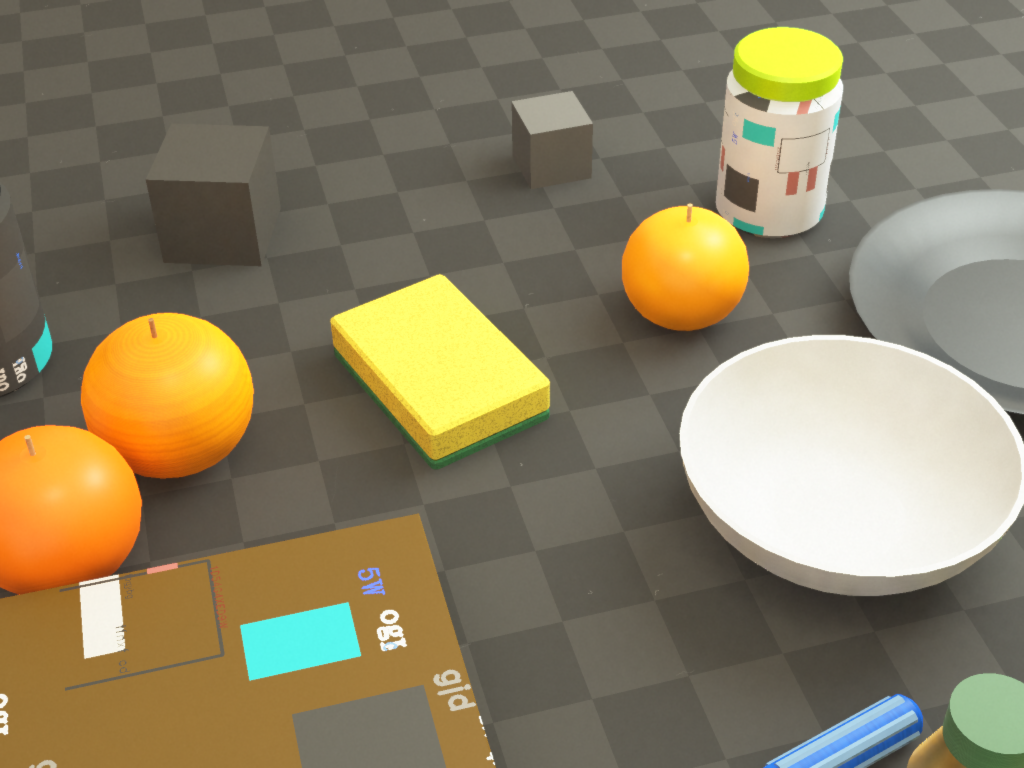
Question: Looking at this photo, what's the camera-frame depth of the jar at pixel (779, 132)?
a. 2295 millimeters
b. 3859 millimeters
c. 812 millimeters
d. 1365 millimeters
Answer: c

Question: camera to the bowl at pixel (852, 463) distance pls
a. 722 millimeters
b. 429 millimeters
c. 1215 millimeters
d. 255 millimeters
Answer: a

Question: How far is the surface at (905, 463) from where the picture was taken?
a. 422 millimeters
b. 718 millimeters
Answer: b

